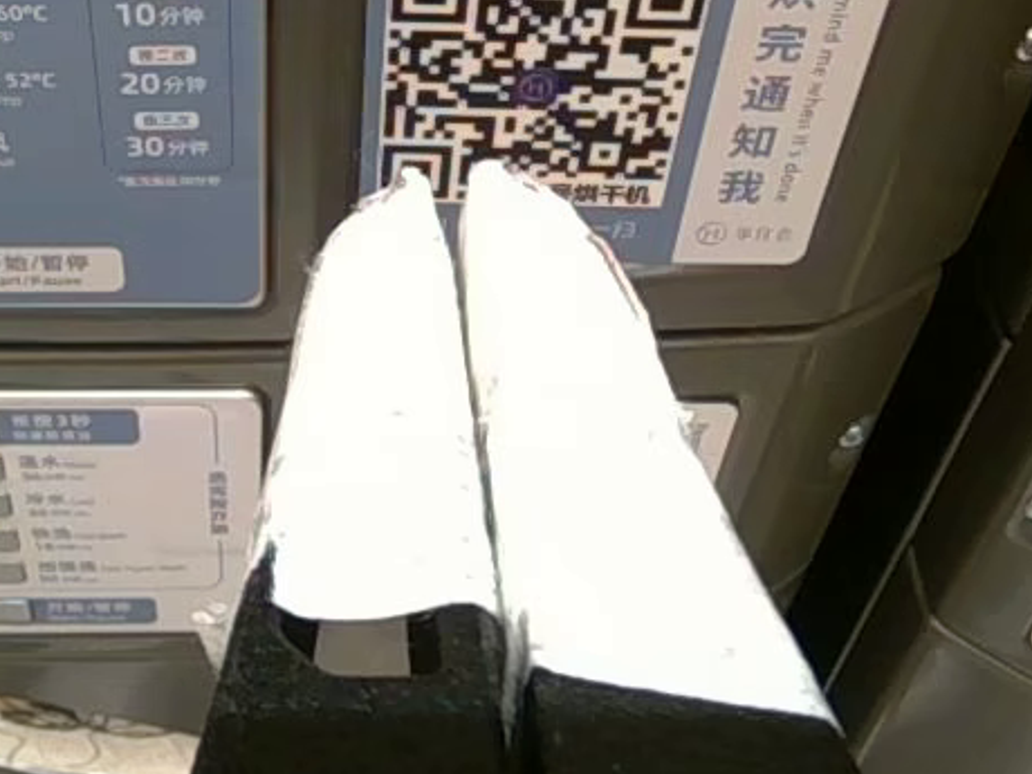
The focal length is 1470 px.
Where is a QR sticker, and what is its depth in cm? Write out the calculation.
Pixel: (539, 41)
Endpoints: (385, 71), (692, 85)
Size in pixels = sqrt((692 - 385)^2 + (85 - 71)^2) = 307 px
Actual size ≈ 6.2 cm
Distance = focal length * actual size / size in pixels = 1470 * 6.2 / 307 = 29.7 cm
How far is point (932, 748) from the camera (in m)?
0.47
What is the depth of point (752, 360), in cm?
35.4
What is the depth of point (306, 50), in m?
0.28
